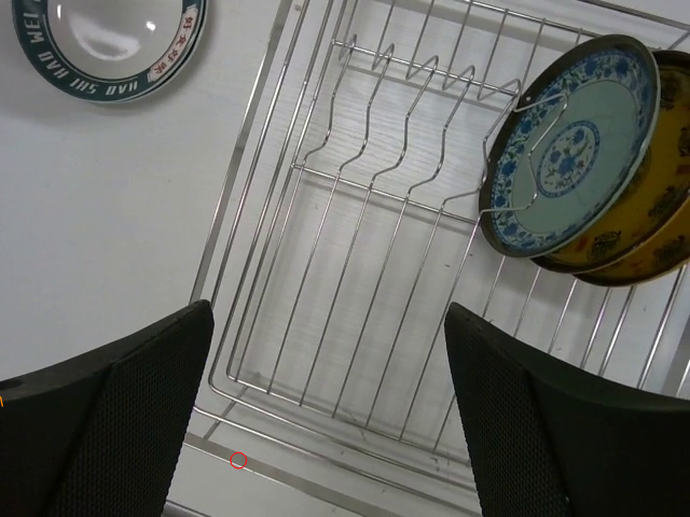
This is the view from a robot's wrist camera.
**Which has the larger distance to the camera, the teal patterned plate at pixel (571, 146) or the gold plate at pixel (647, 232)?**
teal patterned plate

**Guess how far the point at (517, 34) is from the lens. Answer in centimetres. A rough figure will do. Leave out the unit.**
36

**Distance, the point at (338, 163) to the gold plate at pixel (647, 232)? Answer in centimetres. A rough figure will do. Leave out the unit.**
24

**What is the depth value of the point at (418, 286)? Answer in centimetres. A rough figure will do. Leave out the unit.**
38

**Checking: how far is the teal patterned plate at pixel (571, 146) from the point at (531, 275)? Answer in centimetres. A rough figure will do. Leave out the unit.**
12

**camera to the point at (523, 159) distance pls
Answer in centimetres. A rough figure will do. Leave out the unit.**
33

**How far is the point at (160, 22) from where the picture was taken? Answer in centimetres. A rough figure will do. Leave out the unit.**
38

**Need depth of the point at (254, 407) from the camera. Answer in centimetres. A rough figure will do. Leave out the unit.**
39

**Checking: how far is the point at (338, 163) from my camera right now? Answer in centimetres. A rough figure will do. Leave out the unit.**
38

